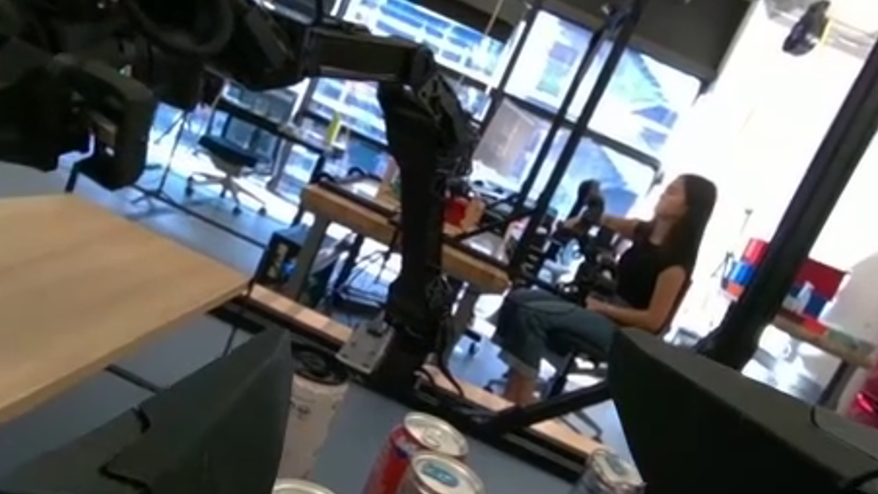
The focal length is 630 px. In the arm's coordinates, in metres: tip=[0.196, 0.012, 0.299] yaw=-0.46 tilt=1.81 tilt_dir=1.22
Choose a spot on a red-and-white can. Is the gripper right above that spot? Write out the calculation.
Red-and-white can: pixel (422, 434)
Going straight down, the gripper lands: below the image
Gap right in the image ≈ 0.076 m
Gap up in the image ≈ 0.368 m
Image right, in the arm's axes = (cos(yaw), sin(yaw)) = (cos(-0.46), sin(-0.46)) = (0.896, -0.444)
Image up, in the arm's axes = (-sin(yaw), cos(yaw)) = (0.444, 0.896)
Move = gap right × image right + gap up × image up = 0.076 × (0.896, -0.444) + 0.368 × (0.444, 0.896) = (0.231, 0.296) m
Goal = tip + move = (0.196, 0.012) + (0.231, 0.296) = (0.427, 0.308) m
Distance to move = √(0.231² + 0.296²) = 0.375 m
Lined up (within 0.02 m)? 0.375 ≥ 0.02, so no
